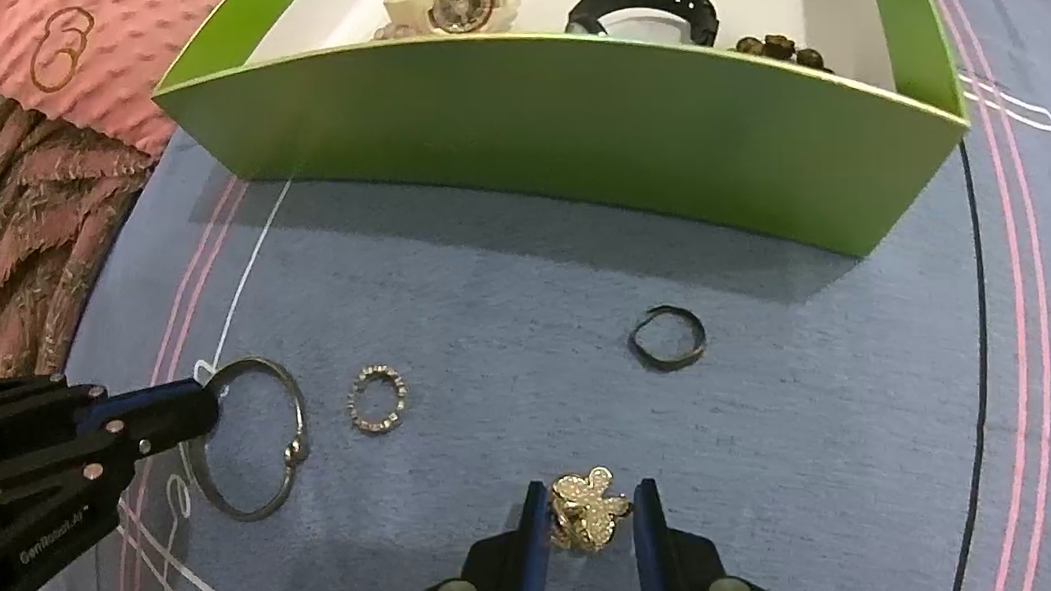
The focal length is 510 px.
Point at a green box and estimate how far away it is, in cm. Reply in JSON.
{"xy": [283, 86], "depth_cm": 12.0}
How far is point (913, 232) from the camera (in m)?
0.154
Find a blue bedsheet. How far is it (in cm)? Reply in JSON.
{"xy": [870, 447], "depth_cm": 13.8}
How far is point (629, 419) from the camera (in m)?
0.147
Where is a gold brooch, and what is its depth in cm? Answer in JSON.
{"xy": [586, 513], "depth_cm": 12.8}
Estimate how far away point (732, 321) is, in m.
0.152
